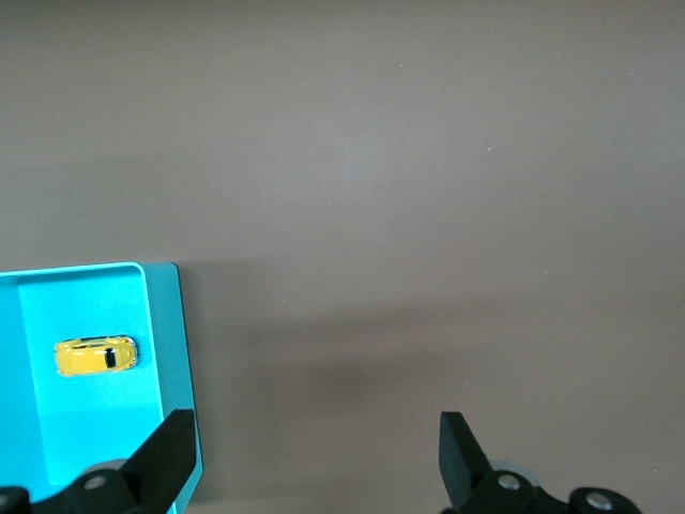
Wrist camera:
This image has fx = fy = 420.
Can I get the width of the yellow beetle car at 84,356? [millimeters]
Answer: roughly 46 mm
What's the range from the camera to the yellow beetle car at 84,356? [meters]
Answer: roughly 0.53 m
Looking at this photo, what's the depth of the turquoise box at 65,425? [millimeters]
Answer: roughly 578 mm
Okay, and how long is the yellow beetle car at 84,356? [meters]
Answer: roughly 0.11 m
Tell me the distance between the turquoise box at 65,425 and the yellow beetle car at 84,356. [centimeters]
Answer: roughly 13 cm
